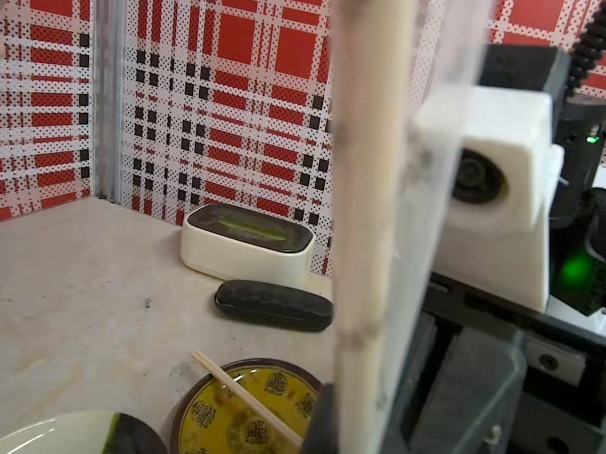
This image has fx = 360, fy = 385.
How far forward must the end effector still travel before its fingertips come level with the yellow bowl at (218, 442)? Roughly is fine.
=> Something like 0.13 m.
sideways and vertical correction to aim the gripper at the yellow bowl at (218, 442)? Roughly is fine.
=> 0.11 m to the left and 0.23 m down, roughly.
